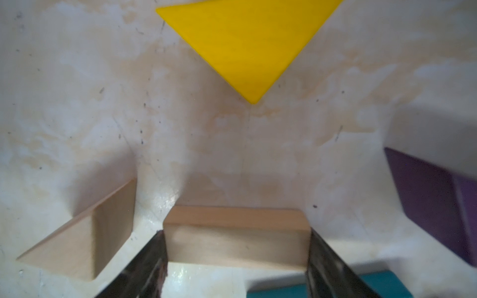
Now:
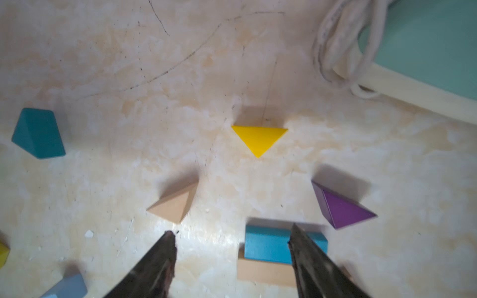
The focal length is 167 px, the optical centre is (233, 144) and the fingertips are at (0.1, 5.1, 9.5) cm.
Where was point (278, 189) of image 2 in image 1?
[306, 174]
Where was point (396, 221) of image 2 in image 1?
out of view
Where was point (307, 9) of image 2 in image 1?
out of view
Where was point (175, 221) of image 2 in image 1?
[83, 277]
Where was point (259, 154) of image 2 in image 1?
[257, 95]
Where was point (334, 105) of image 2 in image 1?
out of view
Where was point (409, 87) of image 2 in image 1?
out of view
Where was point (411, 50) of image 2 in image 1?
out of view
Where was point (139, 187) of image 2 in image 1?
[30, 200]
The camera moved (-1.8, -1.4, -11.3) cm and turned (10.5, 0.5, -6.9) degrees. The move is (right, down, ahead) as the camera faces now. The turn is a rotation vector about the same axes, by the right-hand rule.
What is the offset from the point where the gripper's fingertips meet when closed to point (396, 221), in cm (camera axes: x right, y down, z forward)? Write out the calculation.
Match in image 1: out of view, so can't triangulate
Depth ≈ 19.0 cm
Right of the camera ≈ 18.7 cm
Down from the camera ≈ 8.2 cm
Offset = (right, down, depth) - fingertips = (18.7, 8.2, 19.0) - (0.1, 5.1, 9.5) = (18.6, 3.1, 9.5) cm
Between the fingers? no
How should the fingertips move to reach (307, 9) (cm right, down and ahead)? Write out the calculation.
Match in image 1: out of view, so can't triangulate
Depth ≈ 18.4 cm
Right of the camera ≈ 8.3 cm
Down from the camera ≈ -13.8 cm
Offset = (right, down, depth) - fingertips = (8.3, -13.8, 18.4) - (0.1, 5.1, 9.5) = (8.2, -18.9, 8.9) cm
Between the fingers? no
